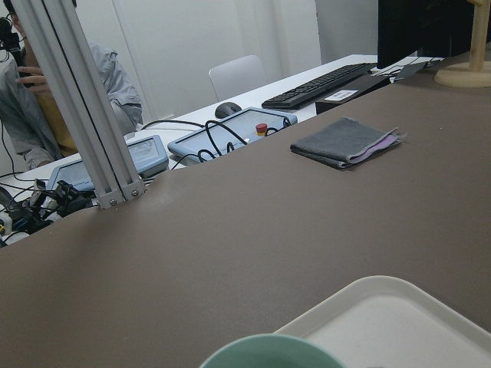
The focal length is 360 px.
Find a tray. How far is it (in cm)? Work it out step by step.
Location: (380, 322)
Edge pixels: (290, 322), (471, 322)
Size in the image = 471 - 290 = 181 px
Actual size ≈ 12.5 cm
Distance from the camera = focal length * actual size / size in the image = 360 * 12.5 / 181 = 24.9 cm
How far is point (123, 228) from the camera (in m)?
0.468
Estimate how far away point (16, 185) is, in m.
0.985
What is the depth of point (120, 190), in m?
0.526
